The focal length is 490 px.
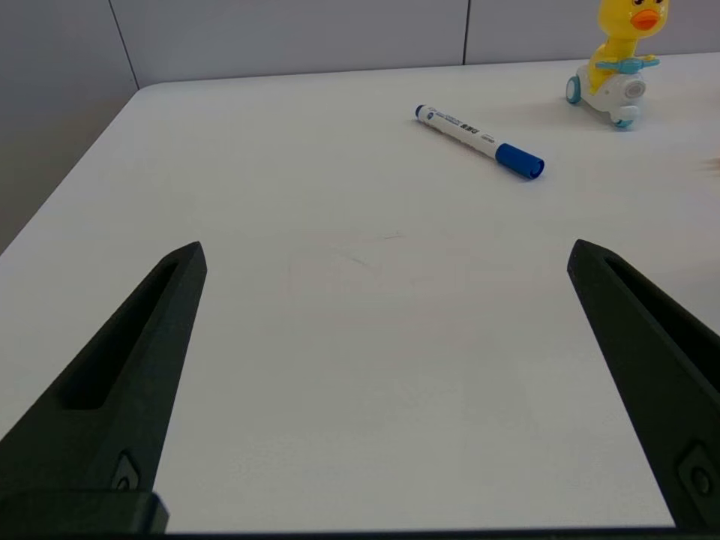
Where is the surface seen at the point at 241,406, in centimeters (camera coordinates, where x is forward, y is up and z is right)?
(23.6, -6.7, -5.8)

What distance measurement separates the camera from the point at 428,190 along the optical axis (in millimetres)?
377

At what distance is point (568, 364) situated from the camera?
24.5 centimetres

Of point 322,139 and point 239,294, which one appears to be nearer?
point 239,294

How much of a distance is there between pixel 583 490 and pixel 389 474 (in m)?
0.080

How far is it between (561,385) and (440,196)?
0.587 feet

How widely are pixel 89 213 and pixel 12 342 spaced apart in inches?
5.32

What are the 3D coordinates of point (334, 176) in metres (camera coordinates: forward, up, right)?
(0.401, 0.077, -0.021)

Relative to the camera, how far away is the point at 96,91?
0.605 meters

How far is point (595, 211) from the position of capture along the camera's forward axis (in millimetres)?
346

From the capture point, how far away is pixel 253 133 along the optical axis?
473mm

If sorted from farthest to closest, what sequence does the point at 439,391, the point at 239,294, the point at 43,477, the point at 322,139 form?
the point at 322,139 > the point at 239,294 > the point at 439,391 > the point at 43,477

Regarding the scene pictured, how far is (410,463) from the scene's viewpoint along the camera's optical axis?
0.210 meters

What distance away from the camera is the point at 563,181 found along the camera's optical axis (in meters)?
0.379

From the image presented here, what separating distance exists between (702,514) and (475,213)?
0.290 m

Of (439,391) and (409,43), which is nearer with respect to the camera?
(439,391)

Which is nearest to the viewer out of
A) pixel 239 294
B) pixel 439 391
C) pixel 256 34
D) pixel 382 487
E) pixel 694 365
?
pixel 694 365

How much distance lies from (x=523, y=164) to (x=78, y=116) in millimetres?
563

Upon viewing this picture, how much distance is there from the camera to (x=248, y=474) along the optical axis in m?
0.209

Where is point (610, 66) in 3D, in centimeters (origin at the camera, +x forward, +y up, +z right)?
(43.1, 18.2, 22.4)

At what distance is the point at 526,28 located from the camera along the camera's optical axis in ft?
1.878

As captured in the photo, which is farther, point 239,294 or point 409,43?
point 409,43

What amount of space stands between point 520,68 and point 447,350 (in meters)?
0.453
